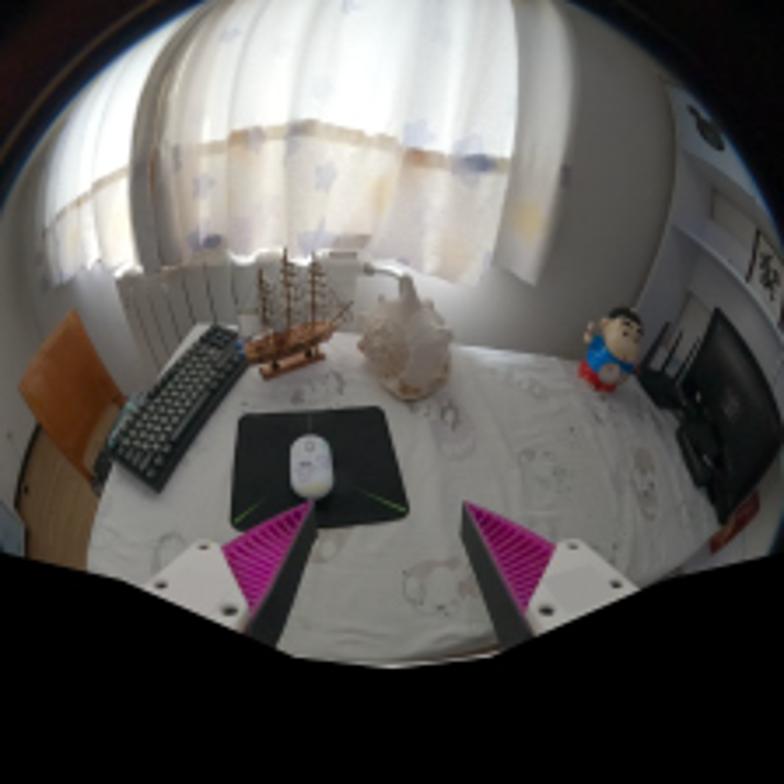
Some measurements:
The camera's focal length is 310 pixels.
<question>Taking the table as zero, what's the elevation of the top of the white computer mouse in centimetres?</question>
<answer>Its top is 3.8 cm up.</answer>
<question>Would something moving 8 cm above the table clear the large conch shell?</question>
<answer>No</answer>
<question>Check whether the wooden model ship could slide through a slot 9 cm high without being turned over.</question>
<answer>No</answer>
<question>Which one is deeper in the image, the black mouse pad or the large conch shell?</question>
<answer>The large conch shell, it's more distant.</answer>
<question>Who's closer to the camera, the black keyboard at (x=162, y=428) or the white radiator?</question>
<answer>The black keyboard is closer.</answer>
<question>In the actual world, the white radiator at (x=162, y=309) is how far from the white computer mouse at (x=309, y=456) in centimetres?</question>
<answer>I get 78.5 cm.</answer>
